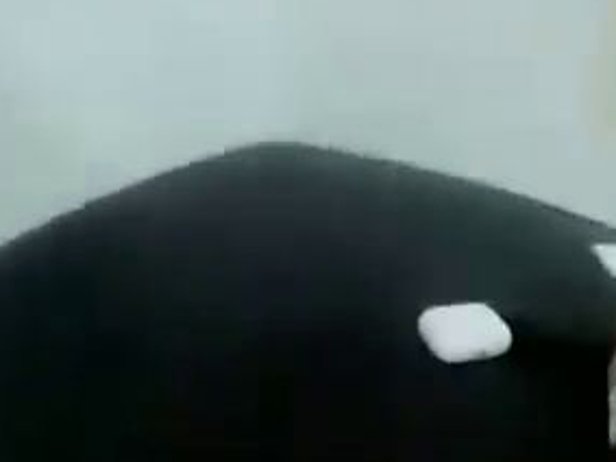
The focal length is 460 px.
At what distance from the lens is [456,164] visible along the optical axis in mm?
671

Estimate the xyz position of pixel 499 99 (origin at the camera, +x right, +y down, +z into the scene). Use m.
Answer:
(0.266, -0.200, 0.601)

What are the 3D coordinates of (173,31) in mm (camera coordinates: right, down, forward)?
(-169, -268, 545)

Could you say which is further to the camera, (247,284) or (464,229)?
(464,229)

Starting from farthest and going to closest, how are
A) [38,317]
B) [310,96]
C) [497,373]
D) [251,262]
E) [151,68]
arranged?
[310,96]
[151,68]
[251,262]
[38,317]
[497,373]

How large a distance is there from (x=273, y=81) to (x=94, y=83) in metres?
0.334

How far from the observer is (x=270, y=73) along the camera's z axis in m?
0.734

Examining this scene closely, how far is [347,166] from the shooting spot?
0.642 m

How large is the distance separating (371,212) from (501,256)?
14.3cm

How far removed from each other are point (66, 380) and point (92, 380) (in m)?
0.018

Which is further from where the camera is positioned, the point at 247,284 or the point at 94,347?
the point at 247,284

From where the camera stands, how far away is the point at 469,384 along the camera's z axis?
0.805 ft

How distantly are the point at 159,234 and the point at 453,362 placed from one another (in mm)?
290

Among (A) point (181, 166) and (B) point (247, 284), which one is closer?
(B) point (247, 284)

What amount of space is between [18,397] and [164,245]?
0.200 meters

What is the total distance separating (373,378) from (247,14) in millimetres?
589

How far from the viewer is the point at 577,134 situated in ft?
1.827

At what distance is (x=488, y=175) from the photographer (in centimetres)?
65.1

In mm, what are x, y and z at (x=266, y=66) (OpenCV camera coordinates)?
(-65, -273, 723)

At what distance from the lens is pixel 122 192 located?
1.765ft

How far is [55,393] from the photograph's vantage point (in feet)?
0.739

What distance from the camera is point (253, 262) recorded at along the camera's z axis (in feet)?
1.219

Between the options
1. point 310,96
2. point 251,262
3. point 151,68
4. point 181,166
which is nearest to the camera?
point 251,262
